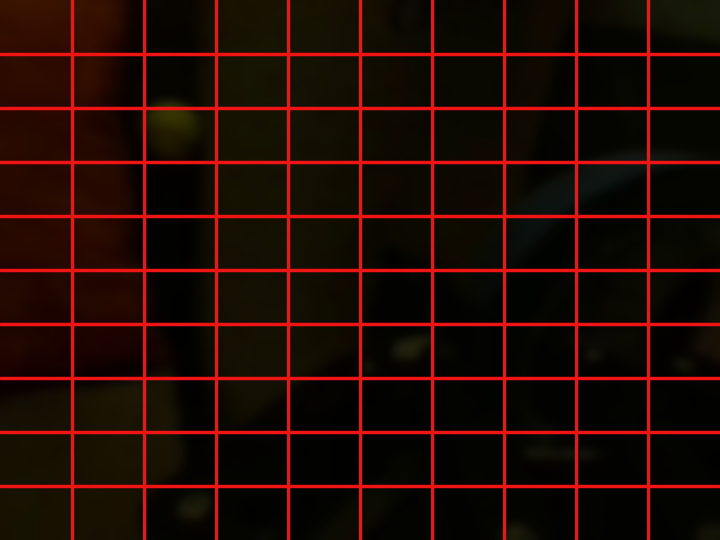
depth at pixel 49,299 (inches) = 20
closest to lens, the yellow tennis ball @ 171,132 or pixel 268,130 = pixel 268,130
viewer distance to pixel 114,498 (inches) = 19
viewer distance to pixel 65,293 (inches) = 20
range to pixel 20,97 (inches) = 18
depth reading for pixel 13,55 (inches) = 18
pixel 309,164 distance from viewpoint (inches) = 17
